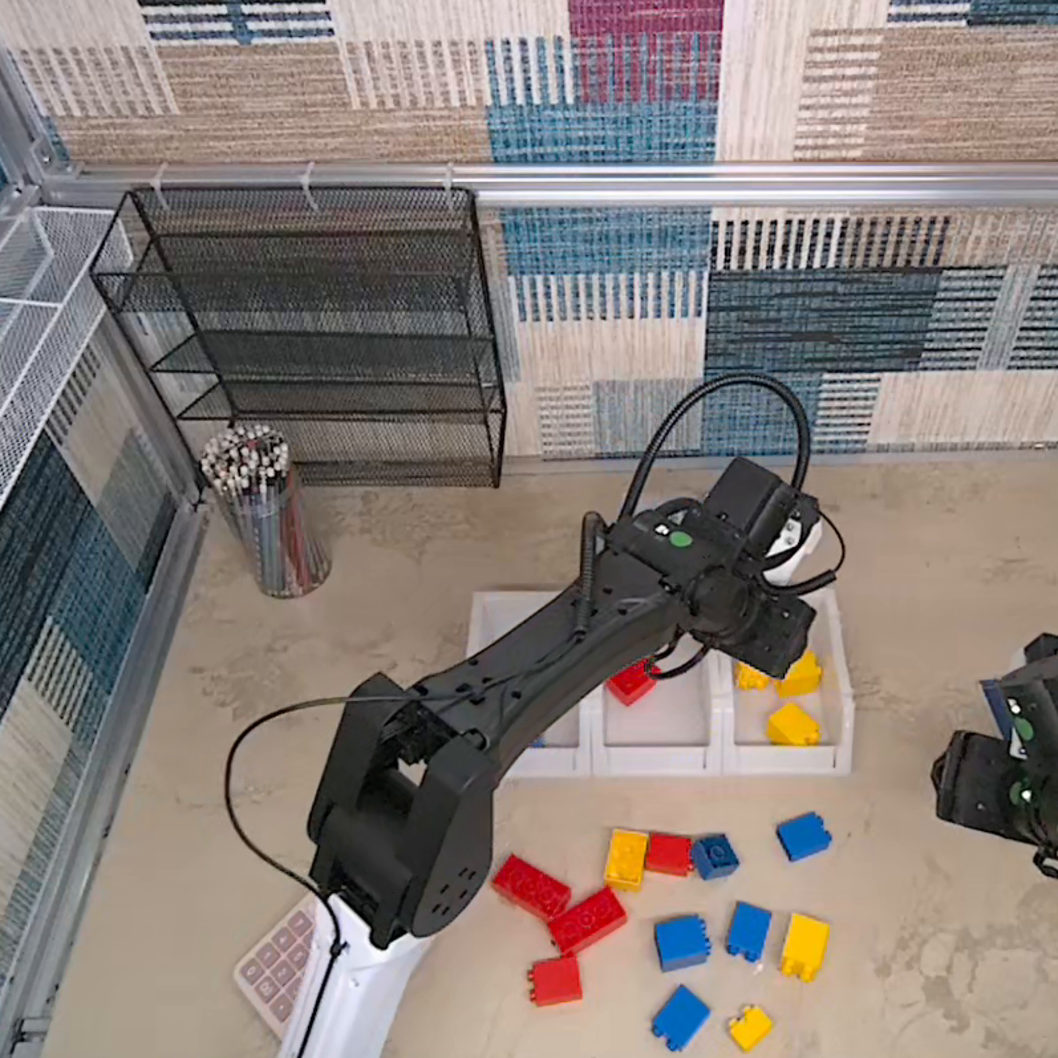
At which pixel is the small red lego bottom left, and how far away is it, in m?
(551, 981), 0.845 m
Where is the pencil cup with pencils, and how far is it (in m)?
(254, 474), 0.977 m
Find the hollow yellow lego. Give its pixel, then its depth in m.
(627, 866), 0.905 m
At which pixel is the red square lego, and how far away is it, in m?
(665, 852), 0.912 m
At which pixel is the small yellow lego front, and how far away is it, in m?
(753, 1025), 0.814 m
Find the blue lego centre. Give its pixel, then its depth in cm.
(681, 941), 86.1 cm
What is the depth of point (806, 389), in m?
1.20
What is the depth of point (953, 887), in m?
0.90
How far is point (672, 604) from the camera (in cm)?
64.4
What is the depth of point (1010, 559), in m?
1.14
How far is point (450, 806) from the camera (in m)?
0.51
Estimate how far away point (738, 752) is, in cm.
93.4
